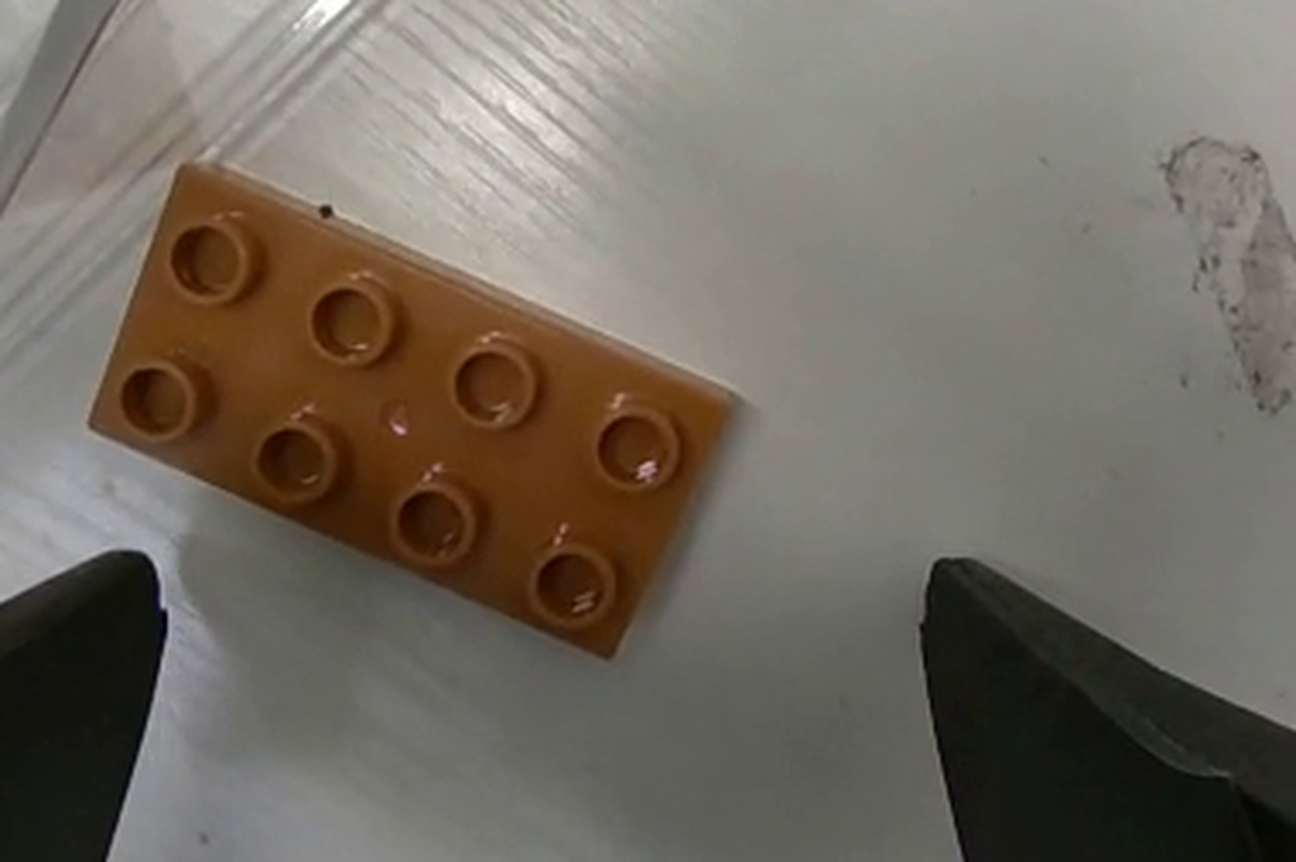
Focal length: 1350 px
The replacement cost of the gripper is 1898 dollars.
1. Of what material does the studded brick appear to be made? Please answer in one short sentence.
The studded brick appears to be made of plastic.
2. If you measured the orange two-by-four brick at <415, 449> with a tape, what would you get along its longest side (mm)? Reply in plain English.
Probably 65 millimetres.
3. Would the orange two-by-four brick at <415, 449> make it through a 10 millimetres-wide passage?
No.
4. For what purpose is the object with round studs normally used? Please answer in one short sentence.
It is normally used as a toy for building structures by joining it to other bricks.
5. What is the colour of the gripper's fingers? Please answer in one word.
Black
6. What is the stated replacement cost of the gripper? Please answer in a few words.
1898 dollars
